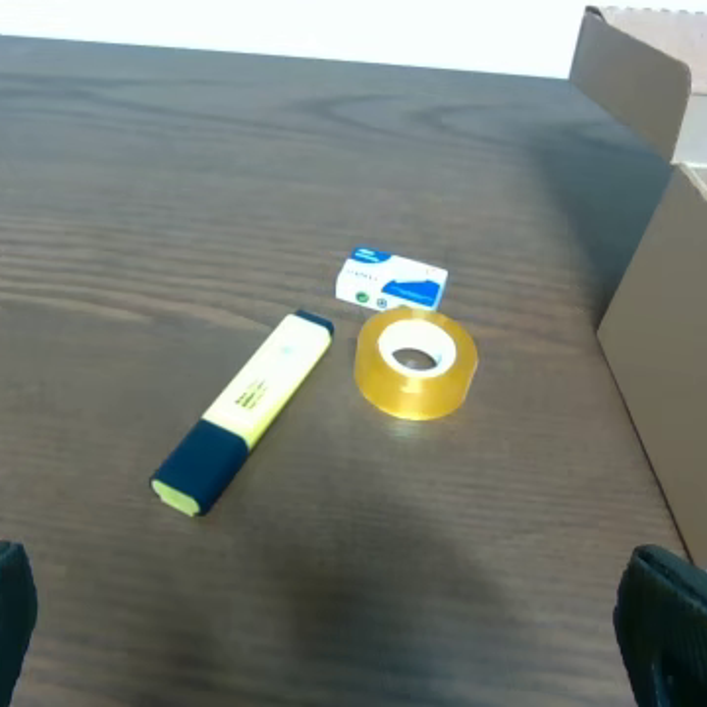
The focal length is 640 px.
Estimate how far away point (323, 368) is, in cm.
30.6
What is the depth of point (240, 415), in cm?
26.4
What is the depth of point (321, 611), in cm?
22.6
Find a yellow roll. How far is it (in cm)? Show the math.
Location: (415, 393)
Edge pixels: (355, 354), (473, 374)
Size in pixels = √((473 - 355)² + (374 - 354)²) = 120 px
Physical size ≈ 5.4 cm
Distance from the camera = focal length · physical size / size in pixels = 640 · 5.4 / 120 = 28.8 cm
